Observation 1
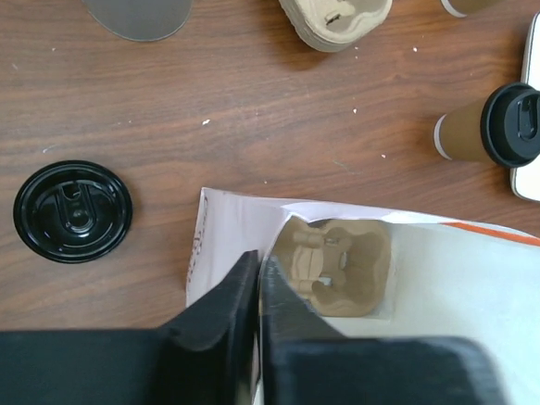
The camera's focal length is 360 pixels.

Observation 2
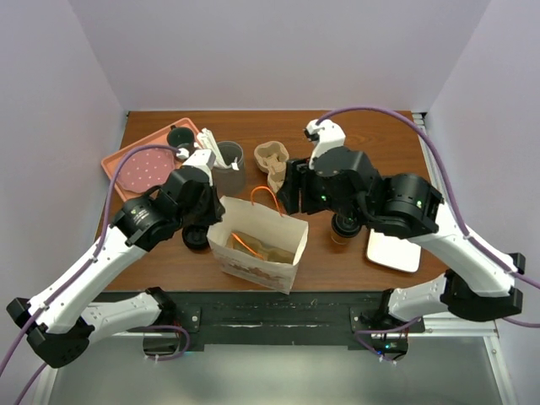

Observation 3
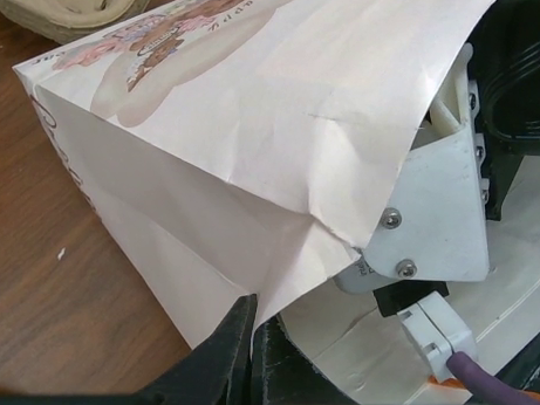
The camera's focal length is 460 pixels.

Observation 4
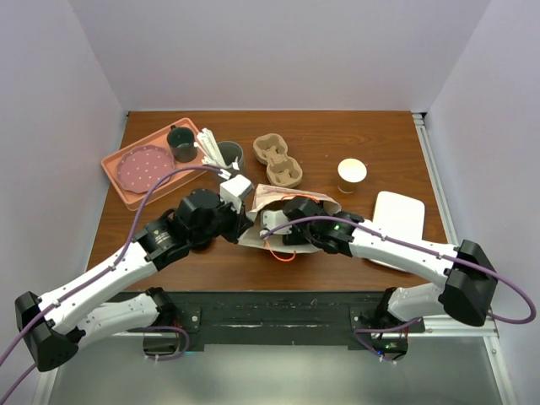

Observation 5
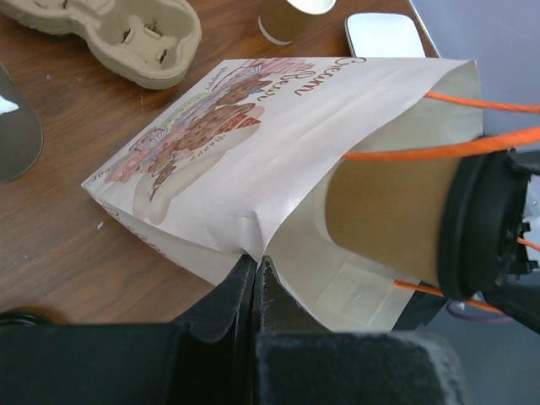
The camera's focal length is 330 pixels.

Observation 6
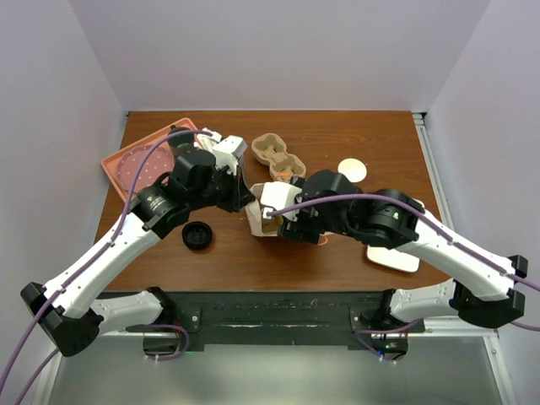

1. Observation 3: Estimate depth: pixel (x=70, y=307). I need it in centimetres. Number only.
31.8
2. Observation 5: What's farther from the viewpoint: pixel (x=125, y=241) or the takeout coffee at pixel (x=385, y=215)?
pixel (x=125, y=241)
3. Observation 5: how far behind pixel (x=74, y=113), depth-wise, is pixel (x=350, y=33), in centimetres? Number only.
13.8
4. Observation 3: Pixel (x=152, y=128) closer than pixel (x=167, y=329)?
Yes.
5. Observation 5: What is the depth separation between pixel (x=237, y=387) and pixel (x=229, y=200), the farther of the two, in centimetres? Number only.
8.1
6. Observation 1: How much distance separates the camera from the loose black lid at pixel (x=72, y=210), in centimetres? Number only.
32.4
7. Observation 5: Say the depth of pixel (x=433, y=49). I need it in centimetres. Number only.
62.6
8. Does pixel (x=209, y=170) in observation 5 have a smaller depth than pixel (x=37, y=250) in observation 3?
Yes.
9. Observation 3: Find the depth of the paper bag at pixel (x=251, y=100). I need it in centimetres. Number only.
12.8
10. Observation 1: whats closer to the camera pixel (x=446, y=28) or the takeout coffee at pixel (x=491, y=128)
takeout coffee at pixel (x=491, y=128)
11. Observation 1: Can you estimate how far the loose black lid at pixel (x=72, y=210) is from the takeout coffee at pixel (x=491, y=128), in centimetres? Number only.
41.3
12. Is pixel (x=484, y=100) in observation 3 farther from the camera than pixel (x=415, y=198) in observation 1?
No.
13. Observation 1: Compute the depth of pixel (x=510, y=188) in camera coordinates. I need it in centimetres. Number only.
49.2
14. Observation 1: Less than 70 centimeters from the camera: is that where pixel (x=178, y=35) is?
Yes.
